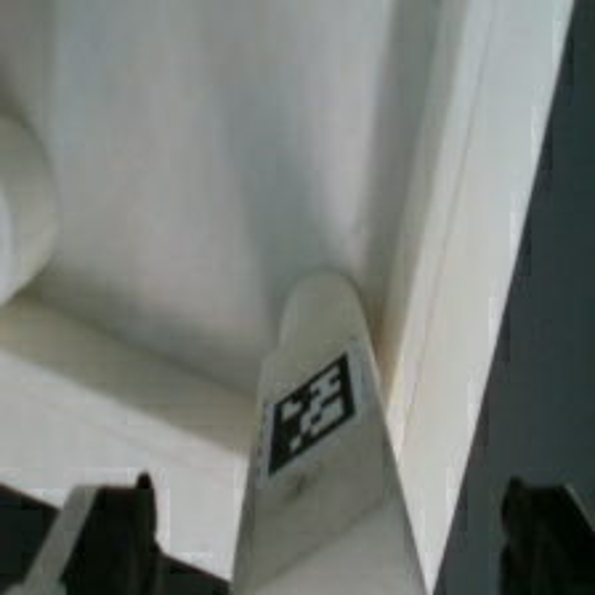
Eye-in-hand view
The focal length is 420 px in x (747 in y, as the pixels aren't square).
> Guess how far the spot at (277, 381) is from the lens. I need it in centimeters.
About 11.4 centimeters.
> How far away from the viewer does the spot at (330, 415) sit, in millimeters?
Close to 91 millimeters.
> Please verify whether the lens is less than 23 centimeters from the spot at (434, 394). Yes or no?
Yes.
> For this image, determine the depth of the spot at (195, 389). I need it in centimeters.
The spot at (195, 389) sits about 14.9 centimeters away.
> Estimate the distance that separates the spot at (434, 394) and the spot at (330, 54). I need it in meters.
Somewhere around 0.070 meters.
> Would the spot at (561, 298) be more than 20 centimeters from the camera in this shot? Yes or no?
No.
